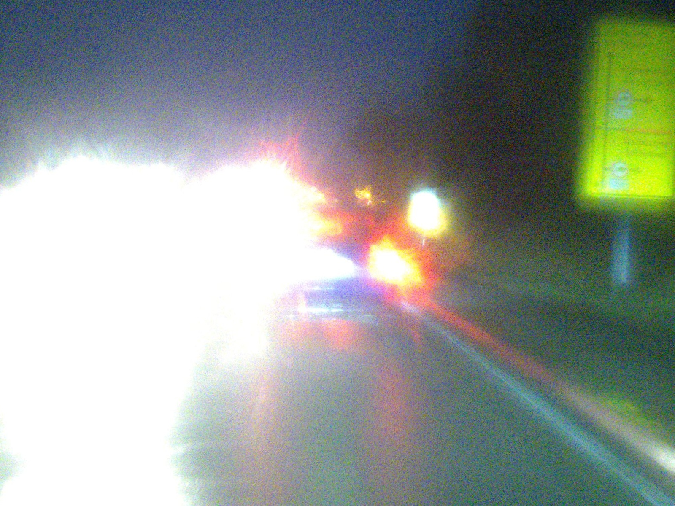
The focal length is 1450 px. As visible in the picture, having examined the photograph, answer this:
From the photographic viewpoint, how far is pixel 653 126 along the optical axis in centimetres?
2847

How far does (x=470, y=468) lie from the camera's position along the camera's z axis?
9016mm

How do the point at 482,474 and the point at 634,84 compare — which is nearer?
the point at 482,474

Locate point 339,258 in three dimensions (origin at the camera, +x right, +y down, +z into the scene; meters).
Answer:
(0.02, 0.06, 16.71)

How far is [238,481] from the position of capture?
27.6 feet

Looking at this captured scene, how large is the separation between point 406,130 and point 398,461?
180 feet

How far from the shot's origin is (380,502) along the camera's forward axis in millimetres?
7926

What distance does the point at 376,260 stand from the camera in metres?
16.8

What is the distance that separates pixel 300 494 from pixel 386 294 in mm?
8747

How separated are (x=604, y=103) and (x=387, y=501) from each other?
21.4 m

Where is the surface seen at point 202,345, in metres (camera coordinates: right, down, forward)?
(-1.62, 1.10, 17.29)

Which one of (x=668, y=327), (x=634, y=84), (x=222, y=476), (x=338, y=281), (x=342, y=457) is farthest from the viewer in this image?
(x=634, y=84)

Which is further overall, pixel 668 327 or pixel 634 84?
pixel 634 84

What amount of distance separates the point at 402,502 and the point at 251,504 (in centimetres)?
82

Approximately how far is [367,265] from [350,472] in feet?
26.2

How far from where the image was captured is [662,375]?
1376cm

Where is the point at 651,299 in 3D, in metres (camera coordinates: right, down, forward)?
(5.48, 0.80, 25.23)

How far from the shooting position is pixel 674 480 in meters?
8.80

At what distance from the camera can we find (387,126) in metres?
63.7

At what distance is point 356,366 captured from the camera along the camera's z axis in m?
16.7

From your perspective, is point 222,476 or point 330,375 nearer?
point 222,476

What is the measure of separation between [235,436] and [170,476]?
1488 millimetres

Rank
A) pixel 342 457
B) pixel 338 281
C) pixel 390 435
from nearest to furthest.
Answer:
pixel 342 457 → pixel 390 435 → pixel 338 281
